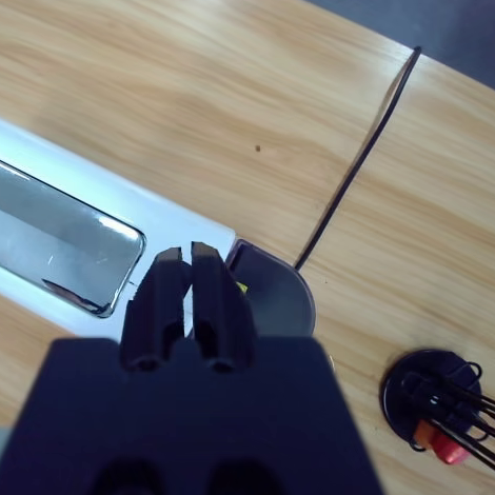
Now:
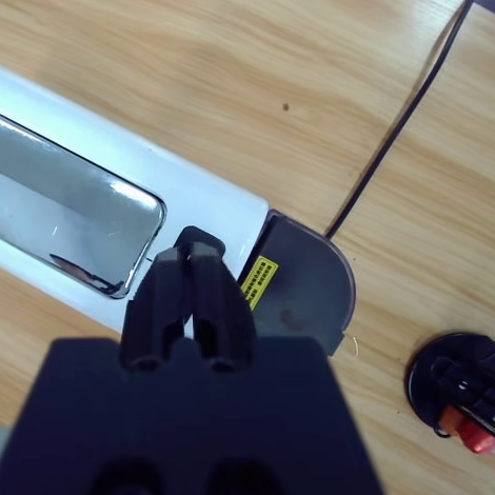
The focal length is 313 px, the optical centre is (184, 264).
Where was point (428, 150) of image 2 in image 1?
[385, 183]
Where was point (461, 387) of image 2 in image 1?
[433, 401]
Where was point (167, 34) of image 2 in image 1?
[152, 85]
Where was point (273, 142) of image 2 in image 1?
[247, 178]
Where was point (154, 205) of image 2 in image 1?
[135, 237]
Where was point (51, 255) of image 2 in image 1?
[45, 281]
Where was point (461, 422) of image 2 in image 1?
[433, 435]
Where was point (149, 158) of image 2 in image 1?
[131, 197]
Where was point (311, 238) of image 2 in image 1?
[275, 264]
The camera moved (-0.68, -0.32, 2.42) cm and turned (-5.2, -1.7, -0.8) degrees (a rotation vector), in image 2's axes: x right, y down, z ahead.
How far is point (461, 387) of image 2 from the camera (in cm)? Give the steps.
Match in image 1: (433, 401)
Lens distortion: too large to triangulate
Estimated depth ≈ 31.2 cm
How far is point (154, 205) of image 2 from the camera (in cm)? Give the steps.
Match in image 1: (135, 237)
Lens distortion: small
Corrected for the turn = (135, 237) rotated by (5.2, 1.7, 0.8) degrees = (145, 208)
Parallax in x = 145 − 154 = -9 px, too small to triangulate
Estimated depth ≈ 13.8 cm
